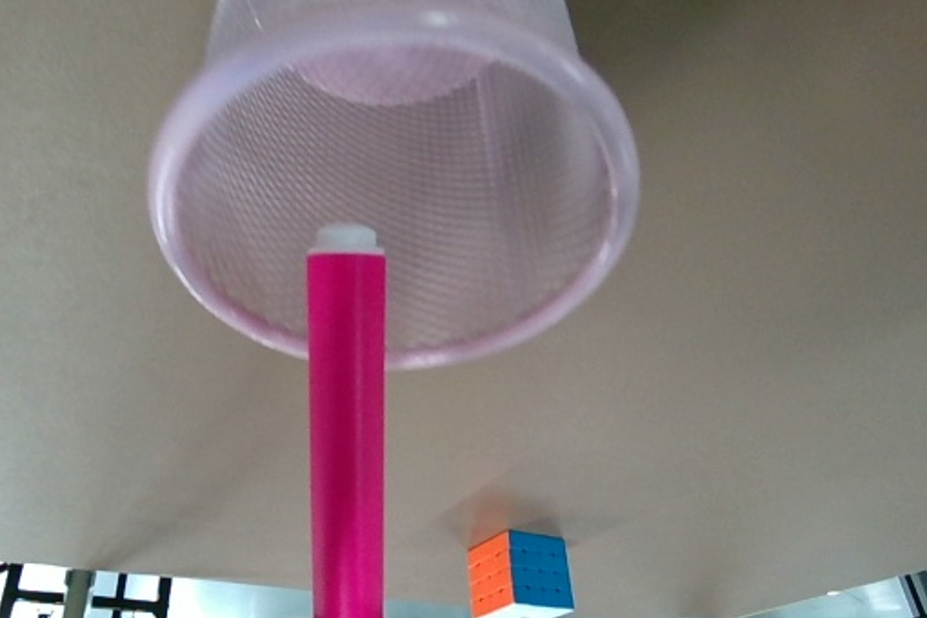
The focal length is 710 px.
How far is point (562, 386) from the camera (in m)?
0.362
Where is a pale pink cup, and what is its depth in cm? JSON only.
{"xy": [404, 80], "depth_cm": 18.3}
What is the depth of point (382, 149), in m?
0.179
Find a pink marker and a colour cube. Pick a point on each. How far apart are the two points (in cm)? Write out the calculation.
Pink marker: at (346, 446), depth ≈ 12.3 cm
Colour cube: at (517, 577), depth ≈ 54.8 cm
Difference in the image plane ≈ 16.9 cm
Depth difference = 54.8 - 12.3 = 42.5 cm
Distance = √(difference in the image plane² + depth difference²) = √(16.9² + 42.5²) = 45.7 cm
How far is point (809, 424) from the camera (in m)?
0.413
